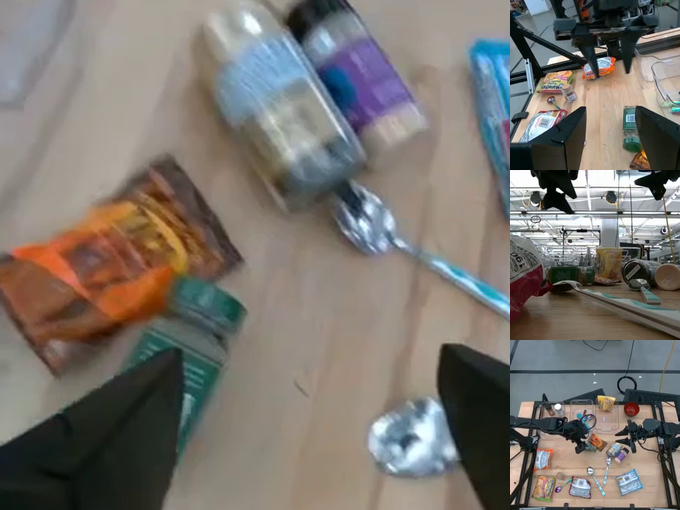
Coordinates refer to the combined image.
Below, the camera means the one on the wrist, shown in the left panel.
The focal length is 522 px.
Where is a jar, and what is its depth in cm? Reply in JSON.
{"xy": [204, 356], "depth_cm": 24.5}
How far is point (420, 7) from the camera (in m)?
0.397
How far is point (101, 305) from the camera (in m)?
0.260
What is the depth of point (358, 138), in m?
0.316
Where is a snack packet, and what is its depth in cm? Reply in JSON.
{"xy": [109, 262], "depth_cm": 26.6}
